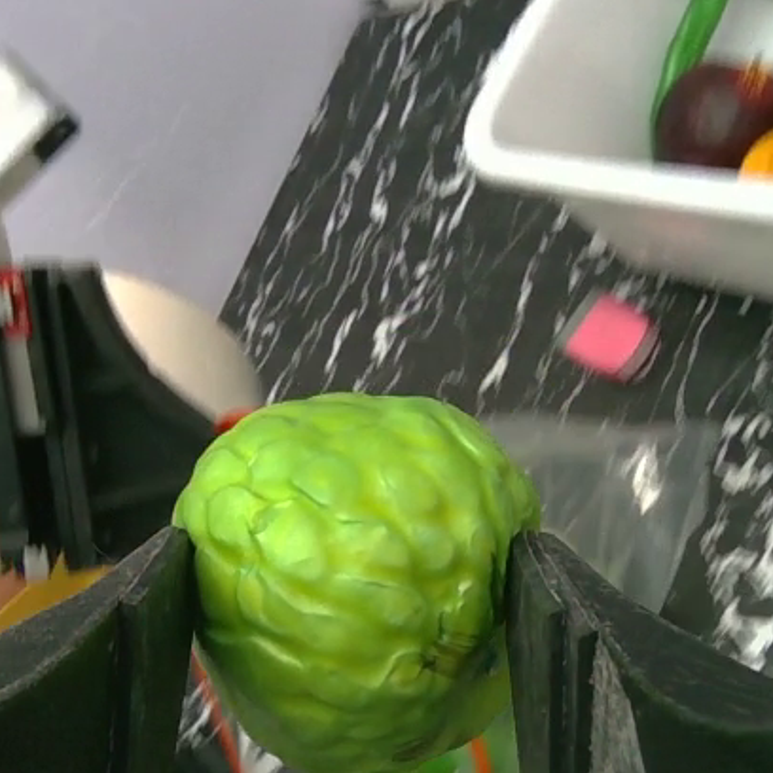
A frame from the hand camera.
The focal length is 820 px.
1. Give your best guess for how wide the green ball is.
approx. 50 millimeters
